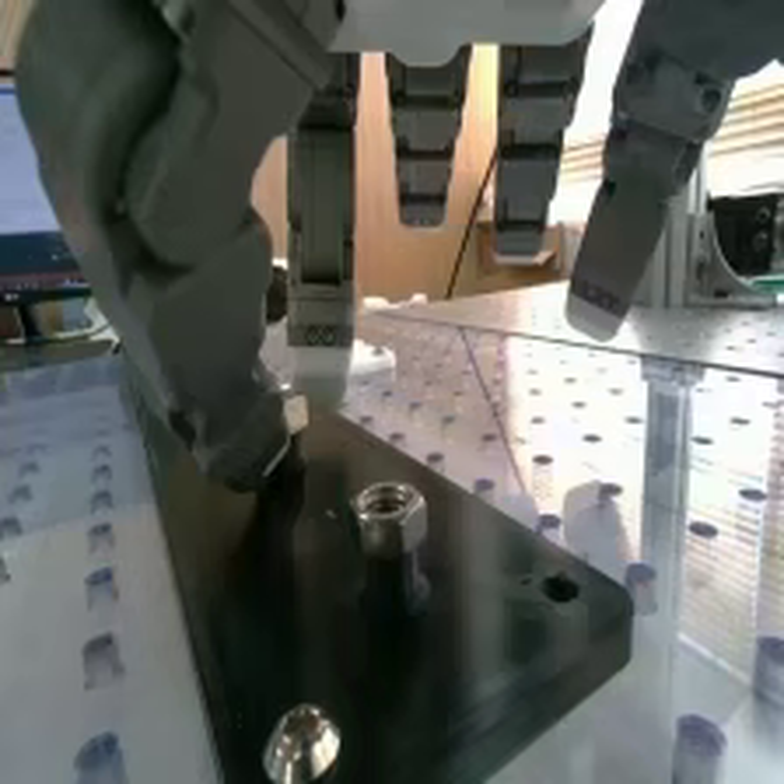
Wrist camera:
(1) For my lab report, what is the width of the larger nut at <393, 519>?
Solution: about 1.2 centimeters
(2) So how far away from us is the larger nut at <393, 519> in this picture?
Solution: about 8.2 centimeters
